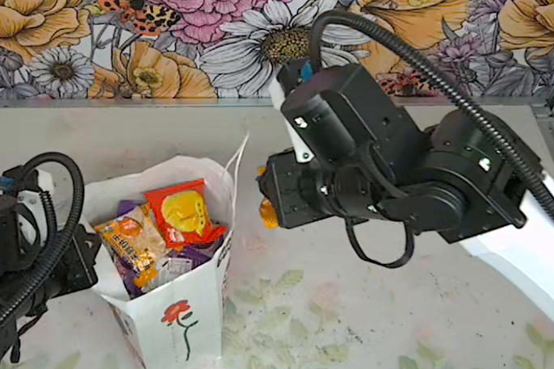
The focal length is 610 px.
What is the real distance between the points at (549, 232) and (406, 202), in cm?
9.7
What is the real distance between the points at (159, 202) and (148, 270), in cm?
8.6
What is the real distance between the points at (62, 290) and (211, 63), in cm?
63.8
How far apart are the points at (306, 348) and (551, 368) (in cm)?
36.0
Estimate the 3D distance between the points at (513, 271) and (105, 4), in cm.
86.3
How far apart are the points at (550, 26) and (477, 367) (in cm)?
64.6
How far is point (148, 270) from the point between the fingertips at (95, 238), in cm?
7.7
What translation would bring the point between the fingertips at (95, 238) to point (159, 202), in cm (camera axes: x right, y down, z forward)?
7.3, -4.2, 3.5
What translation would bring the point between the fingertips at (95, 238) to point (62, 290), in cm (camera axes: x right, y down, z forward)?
-1.3, 4.3, -9.3
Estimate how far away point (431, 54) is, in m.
1.198
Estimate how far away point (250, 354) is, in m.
0.903
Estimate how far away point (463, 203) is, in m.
0.395
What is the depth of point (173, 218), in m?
0.785
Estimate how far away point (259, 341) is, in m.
0.914
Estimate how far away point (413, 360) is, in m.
0.901
